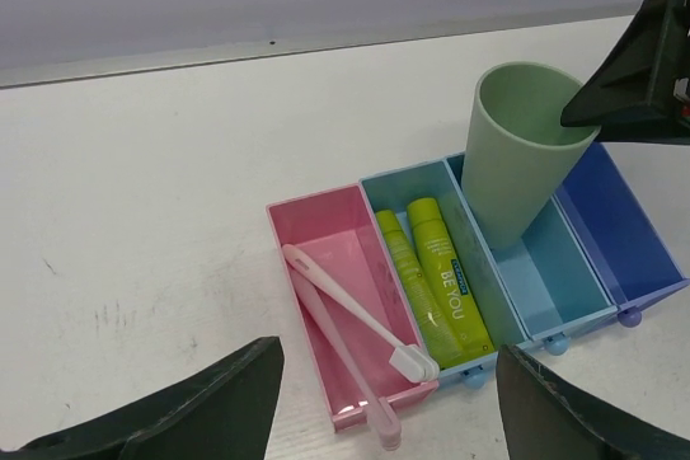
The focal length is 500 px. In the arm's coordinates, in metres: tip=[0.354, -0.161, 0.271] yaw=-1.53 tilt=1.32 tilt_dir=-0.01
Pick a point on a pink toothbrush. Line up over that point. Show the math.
Pink toothbrush: at (383, 417)
Spot straight below the gripper: (345, 454)
Error right in the picture ≈ 0.017 m
Error up in the picture ≈ 0.010 m
Picture right, in the arm's axes = (cos(yaw), sin(yaw)) = (cos(-1.53), sin(-1.53)) = (0.041, -0.999)
Picture up, in the arm's axes = (-sin(yaw), cos(yaw)) = (0.999, 0.041)
Move = error right × picture right + error up × picture up = 0.017 × (0.041, -0.999) + 0.010 × (0.999, 0.041) = (0.011, -0.017) m
Goal = tip + move = (0.354, -0.161) + (0.011, -0.017) = (0.365, -0.178) m
Length of the move = √(0.011² + (-0.017)²) = 0.02025 m
Lined up before moving (within 0.02 m)? 0.02025 ≥ 0.02, so no
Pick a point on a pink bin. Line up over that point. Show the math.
Pink bin: at (332, 225)
Spot straight below the gripper: (345, 454)
Error right in the picture ≈ -0.024 m
Error up in the picture ≈ 0.181 m
Picture right, in the arm's axes = (cos(yaw), sin(yaw)) = (cos(-1.53), sin(-1.53)) = (0.041, -0.999)
Picture up, in the arm's axes = (-sin(yaw), cos(yaw)) = (0.999, 0.041)
Move = error right × picture right + error up × picture up = -0.024 × (0.041, -0.999) + 0.181 × (0.999, 0.041) = (0.180, 0.031) m
Goal = tip + move = (0.354, -0.161) + (0.180, 0.031) = (0.534, -0.130) m
Length of the move = √(0.180² + 0.031²) = 0.183 m
Lined up before moving (within 0.02 m)? 0.183 ≥ 0.02, so no
